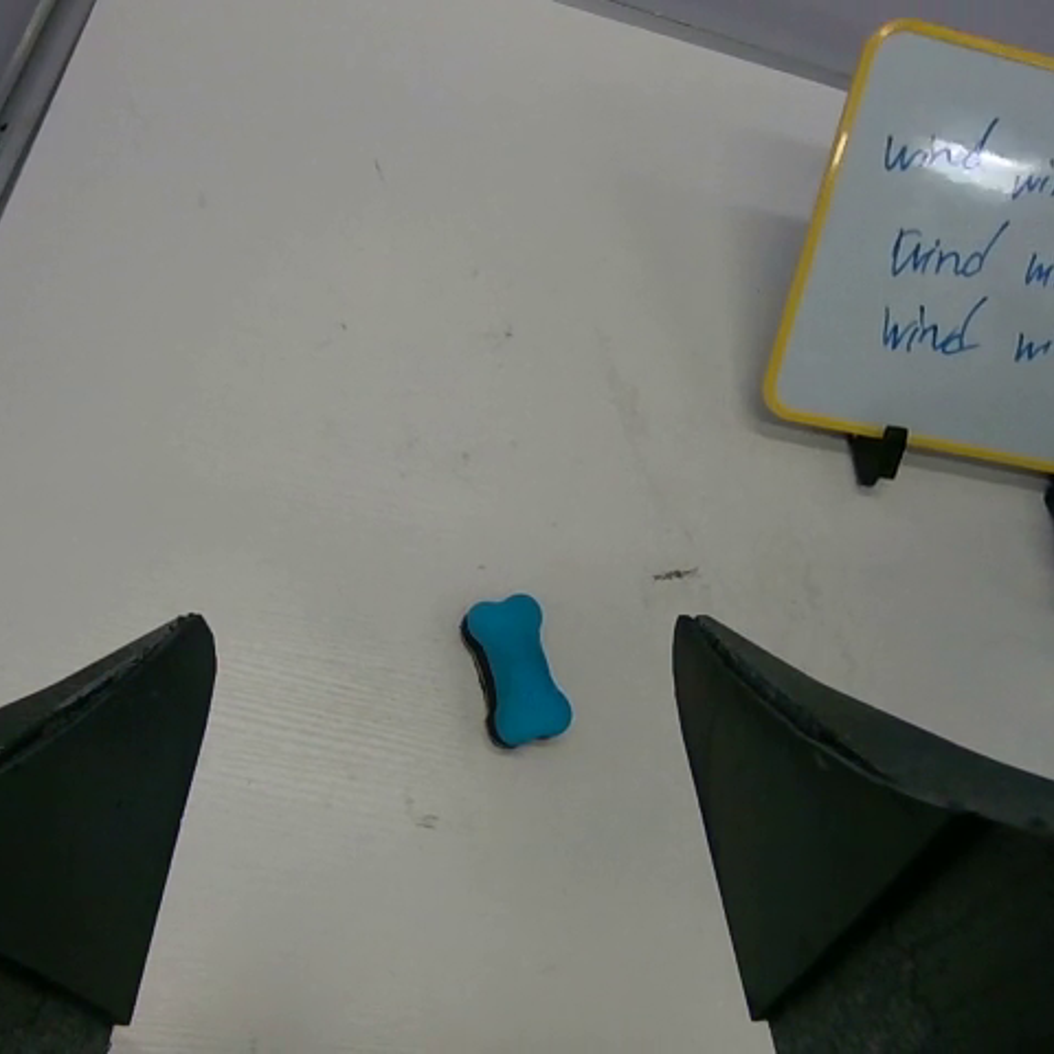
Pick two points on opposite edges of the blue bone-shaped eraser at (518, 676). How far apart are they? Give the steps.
Physical span ≈ 7.1 cm
Edge pixels: (497, 599), (536, 741)
Span in pixels = √((536 − 497)² + (741 − 599)²) = 147 px
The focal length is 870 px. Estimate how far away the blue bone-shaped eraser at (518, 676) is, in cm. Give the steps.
Distance = focal length × physical span ÷ span in pixels = 870 × 7.1 ÷ 147 = 42.0 cm
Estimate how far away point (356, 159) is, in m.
0.53
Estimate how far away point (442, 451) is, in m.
0.47
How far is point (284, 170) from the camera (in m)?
0.51
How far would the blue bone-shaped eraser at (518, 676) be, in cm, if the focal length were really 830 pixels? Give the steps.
Distance = focal length × physical span ÷ span in pixels = 830 × 7.1 ÷ 147 = 40.1 cm
